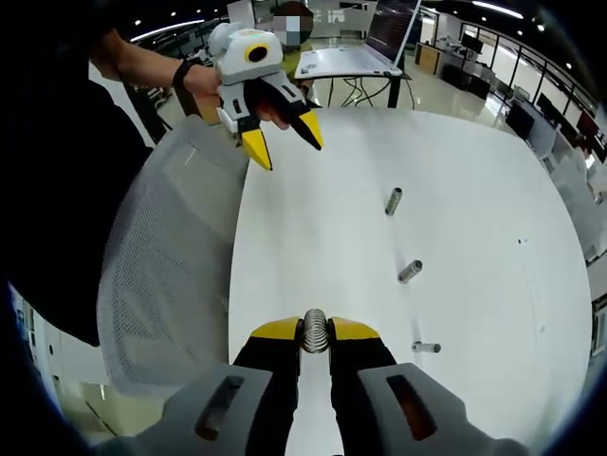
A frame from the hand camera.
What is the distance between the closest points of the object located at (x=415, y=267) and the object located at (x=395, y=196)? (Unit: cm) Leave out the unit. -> 9.8
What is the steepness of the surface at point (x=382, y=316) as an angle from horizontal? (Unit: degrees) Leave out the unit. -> 0
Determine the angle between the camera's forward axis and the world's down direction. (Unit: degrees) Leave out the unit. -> 31
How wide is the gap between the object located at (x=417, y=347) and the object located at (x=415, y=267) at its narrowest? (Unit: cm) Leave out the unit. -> 8.5
